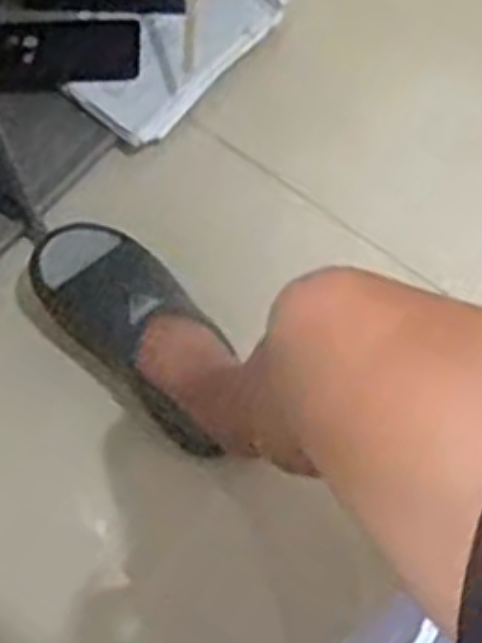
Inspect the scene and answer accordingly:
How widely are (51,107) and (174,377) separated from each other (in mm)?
382

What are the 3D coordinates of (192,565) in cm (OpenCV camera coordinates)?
(-4.8, 24.1, 107.6)

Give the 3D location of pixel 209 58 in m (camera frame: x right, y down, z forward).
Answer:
(-0.035, -0.291, 1.177)

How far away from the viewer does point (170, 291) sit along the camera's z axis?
1055 millimetres

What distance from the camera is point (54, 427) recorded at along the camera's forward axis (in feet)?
3.63

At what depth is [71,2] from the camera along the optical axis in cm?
120.8

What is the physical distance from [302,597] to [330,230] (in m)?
0.38

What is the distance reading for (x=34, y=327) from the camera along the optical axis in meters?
1.13

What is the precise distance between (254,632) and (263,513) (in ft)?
0.38

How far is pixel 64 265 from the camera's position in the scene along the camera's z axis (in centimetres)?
104.6

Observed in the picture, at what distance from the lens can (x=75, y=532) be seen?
1074mm

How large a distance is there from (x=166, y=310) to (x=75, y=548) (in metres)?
0.26

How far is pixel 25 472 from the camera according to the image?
3.568 ft

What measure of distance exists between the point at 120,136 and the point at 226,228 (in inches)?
6.62

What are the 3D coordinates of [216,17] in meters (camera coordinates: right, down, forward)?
(-0.027, -0.341, 1.192)

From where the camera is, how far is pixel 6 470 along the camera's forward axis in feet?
3.56

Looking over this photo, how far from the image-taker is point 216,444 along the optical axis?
103.4cm

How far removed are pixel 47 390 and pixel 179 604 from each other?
0.26 m
